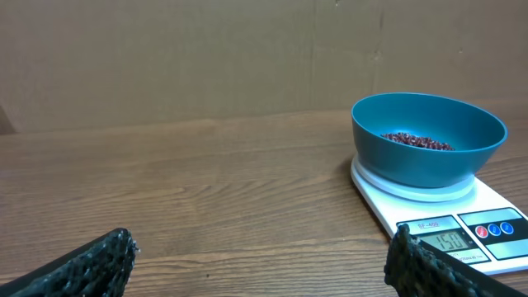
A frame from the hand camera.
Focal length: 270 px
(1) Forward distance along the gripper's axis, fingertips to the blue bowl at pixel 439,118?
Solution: 11.6 inches
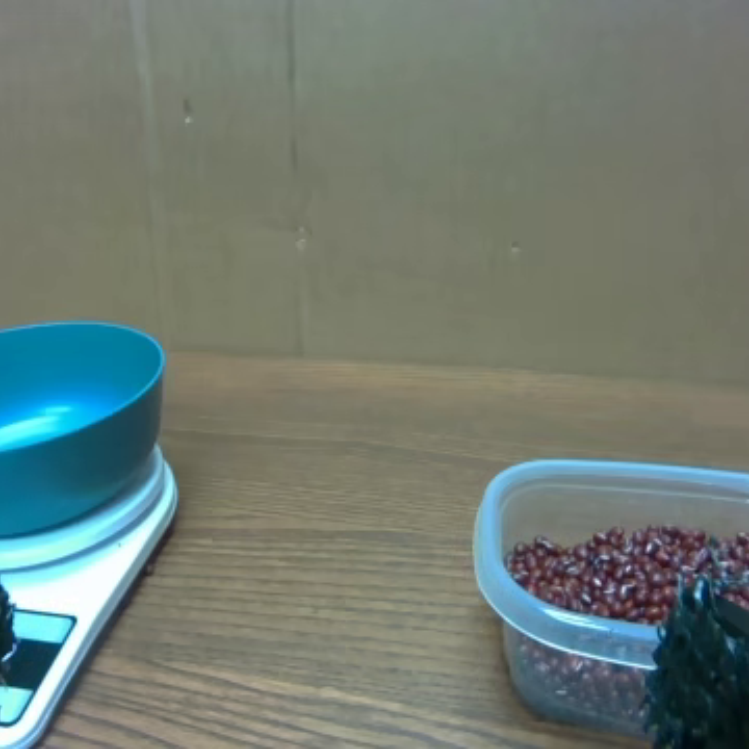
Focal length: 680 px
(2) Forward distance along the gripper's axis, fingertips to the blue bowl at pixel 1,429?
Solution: 12.3 inches
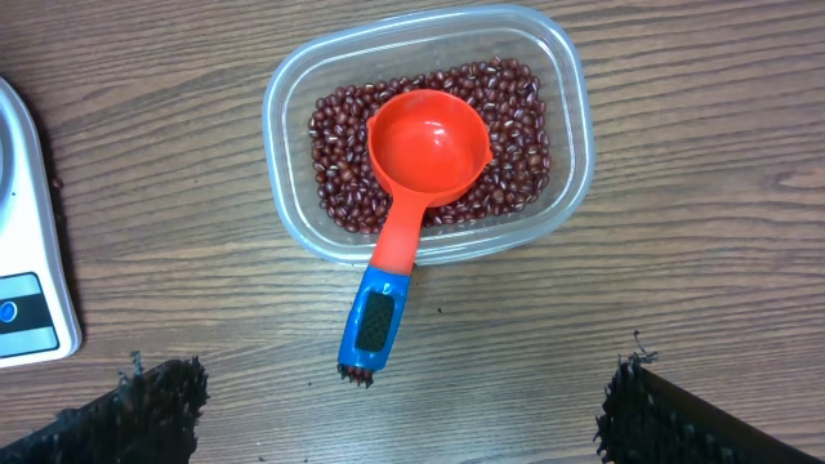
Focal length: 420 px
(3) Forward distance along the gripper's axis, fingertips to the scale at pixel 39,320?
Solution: 6.1 inches
